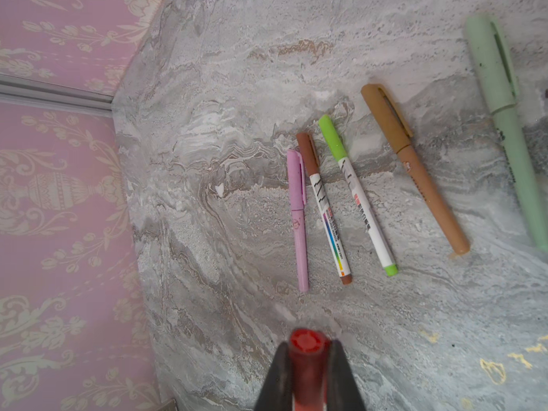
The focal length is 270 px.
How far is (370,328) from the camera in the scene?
228 millimetres

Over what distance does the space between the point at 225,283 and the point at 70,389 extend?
0.456 m

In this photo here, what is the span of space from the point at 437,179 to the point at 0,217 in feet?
2.506

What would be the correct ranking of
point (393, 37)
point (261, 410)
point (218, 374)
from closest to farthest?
1. point (261, 410)
2. point (393, 37)
3. point (218, 374)

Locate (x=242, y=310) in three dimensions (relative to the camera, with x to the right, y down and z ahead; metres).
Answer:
(-0.041, 0.134, 0.370)

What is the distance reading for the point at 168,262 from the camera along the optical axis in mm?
533

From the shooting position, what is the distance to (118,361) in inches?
25.49

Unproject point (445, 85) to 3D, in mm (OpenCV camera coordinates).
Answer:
(120, -78, 172)

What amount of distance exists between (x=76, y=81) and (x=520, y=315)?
86.1cm

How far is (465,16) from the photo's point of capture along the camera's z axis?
161 mm

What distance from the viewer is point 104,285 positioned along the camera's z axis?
665 mm

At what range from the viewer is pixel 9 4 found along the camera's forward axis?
482mm

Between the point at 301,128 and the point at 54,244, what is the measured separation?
62.5 cm

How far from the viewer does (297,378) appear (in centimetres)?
8.4

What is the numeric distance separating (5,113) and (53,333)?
0.435 meters

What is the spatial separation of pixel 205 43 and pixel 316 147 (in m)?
0.243

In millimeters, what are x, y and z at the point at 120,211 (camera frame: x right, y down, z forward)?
(-380, 13, 724)

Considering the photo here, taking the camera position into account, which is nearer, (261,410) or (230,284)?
(261,410)

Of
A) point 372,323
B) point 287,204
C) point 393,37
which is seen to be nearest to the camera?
point 393,37

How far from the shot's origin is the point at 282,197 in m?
0.297

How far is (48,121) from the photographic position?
67.5 centimetres

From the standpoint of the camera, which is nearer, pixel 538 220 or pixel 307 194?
pixel 538 220

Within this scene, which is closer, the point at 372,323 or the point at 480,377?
the point at 480,377
